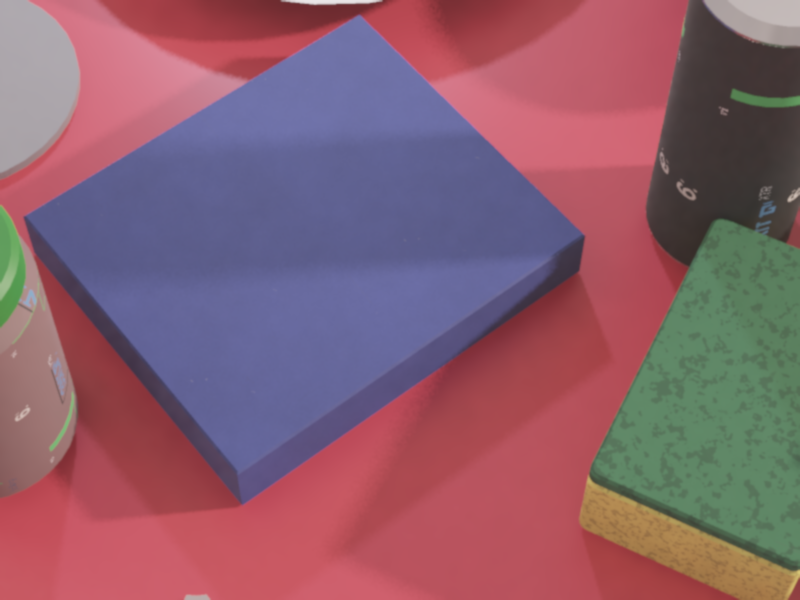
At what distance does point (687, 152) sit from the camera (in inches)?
23.17

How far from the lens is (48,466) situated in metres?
0.586

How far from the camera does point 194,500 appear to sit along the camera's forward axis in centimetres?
59.1

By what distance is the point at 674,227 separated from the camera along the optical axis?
623mm

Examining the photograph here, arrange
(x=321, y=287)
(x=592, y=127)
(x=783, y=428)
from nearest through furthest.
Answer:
(x=783, y=428)
(x=321, y=287)
(x=592, y=127)

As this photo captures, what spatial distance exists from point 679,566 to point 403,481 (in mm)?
95

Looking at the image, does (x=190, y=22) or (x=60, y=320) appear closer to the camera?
(x=60, y=320)

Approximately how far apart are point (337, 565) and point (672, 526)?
0.358ft

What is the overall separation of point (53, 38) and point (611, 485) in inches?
11.44

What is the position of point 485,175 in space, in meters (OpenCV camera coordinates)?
(0.030, -0.044, 0.632)

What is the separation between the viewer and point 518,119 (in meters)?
0.675

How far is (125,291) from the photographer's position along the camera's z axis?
605mm

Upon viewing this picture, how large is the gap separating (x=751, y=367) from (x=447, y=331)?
3.98 inches

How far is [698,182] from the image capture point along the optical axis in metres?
0.595

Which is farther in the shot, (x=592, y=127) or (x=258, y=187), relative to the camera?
(x=592, y=127)

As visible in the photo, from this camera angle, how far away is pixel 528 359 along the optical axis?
62.0 centimetres

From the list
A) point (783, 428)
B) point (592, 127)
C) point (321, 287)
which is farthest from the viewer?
point (592, 127)

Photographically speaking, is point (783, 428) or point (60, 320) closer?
point (783, 428)

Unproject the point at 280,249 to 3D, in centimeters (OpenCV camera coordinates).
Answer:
(-4.1, -1.7, 61.5)

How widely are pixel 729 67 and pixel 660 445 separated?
4.67 inches

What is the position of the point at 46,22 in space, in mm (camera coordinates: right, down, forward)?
(-138, -108, 694)

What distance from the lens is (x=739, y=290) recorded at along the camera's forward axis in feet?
1.926

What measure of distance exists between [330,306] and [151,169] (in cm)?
8.6
